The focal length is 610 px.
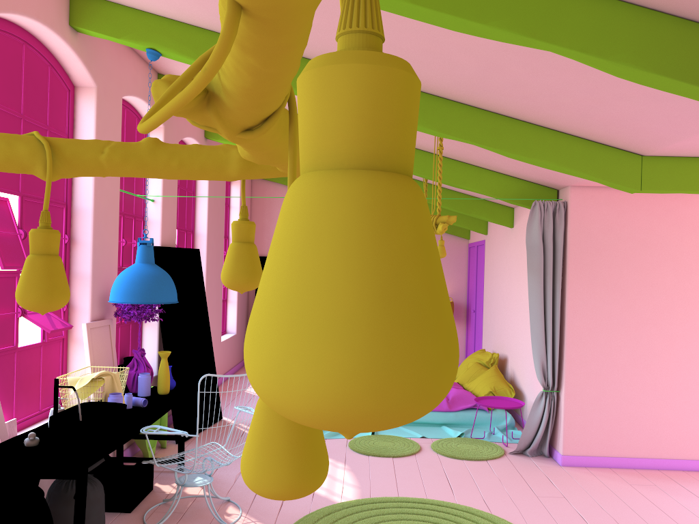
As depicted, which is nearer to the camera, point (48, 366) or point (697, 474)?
point (48, 366)

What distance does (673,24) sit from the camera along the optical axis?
2626 millimetres

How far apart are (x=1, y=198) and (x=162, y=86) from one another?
4467 millimetres

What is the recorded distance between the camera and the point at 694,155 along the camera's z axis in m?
4.56

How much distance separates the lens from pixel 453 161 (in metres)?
6.69

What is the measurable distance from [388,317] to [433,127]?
4607 millimetres

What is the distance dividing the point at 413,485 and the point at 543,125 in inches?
134

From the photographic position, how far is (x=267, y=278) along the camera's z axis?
0.88ft

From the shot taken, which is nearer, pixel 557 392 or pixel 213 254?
pixel 557 392

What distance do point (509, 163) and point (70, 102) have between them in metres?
4.14

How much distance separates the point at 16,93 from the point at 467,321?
9515mm

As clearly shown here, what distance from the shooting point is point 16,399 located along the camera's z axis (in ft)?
14.9

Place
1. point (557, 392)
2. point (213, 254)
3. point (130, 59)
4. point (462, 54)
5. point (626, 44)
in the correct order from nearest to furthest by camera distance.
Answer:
point (626, 44) < point (462, 54) < point (130, 59) < point (557, 392) < point (213, 254)

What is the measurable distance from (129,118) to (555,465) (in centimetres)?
586

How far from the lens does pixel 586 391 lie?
20.8 feet

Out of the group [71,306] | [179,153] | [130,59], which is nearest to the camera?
[179,153]

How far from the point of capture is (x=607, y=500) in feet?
17.7

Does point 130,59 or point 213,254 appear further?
point 213,254

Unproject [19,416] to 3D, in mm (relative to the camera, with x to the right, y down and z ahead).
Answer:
(-2505, 1121, 4595)

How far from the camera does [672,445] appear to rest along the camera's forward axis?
20.7 ft

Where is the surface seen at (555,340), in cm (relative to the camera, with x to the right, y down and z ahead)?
(217, 75, 638)

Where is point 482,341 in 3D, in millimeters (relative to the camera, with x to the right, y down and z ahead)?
(2342, 1280, 10680)

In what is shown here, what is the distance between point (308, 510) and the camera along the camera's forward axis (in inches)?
196
